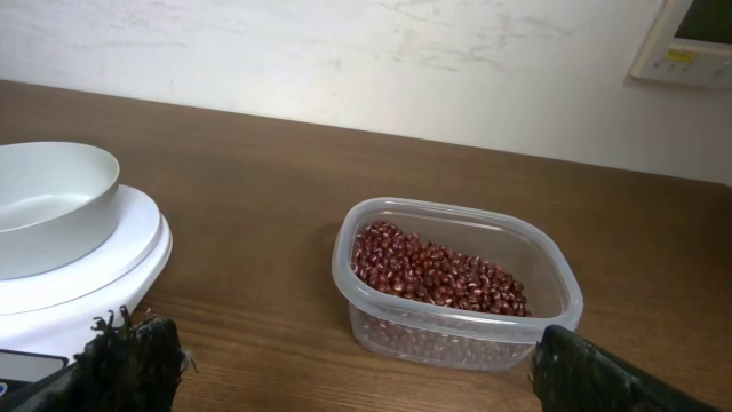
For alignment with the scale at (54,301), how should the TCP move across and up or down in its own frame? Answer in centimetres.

19.9 left / 8.3 down

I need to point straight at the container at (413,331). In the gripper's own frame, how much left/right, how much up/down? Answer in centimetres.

3.1 right / 9.5 down

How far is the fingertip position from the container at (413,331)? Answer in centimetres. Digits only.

14.5

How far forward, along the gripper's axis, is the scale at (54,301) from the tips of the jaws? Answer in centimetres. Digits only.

11.6

